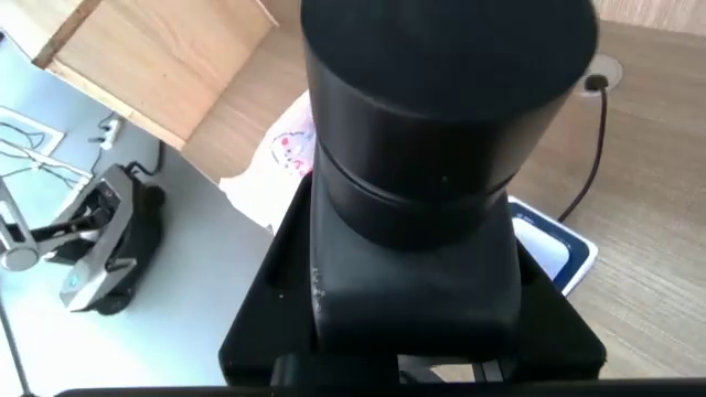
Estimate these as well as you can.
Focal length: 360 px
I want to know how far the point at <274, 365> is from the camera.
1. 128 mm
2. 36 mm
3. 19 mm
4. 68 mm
4.
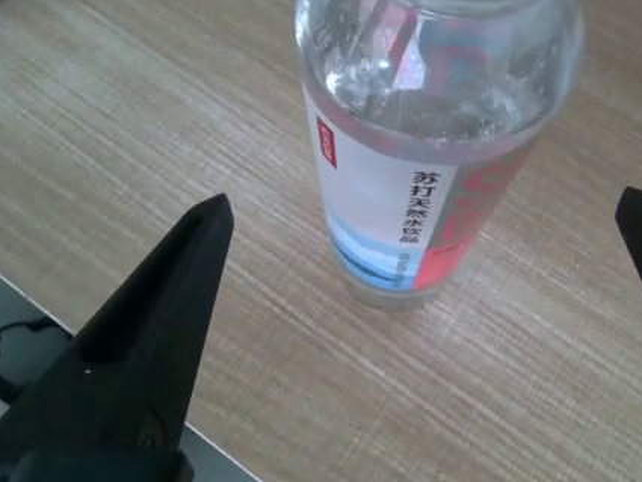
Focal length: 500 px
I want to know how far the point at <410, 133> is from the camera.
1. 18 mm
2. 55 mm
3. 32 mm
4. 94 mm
4.
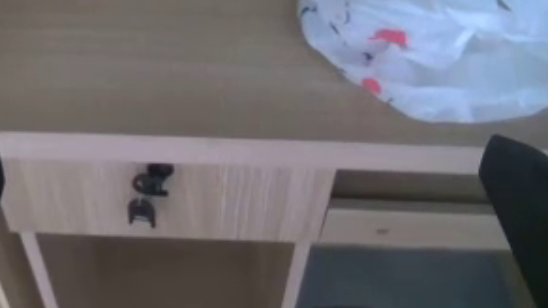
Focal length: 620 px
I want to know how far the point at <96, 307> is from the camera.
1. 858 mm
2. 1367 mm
1.
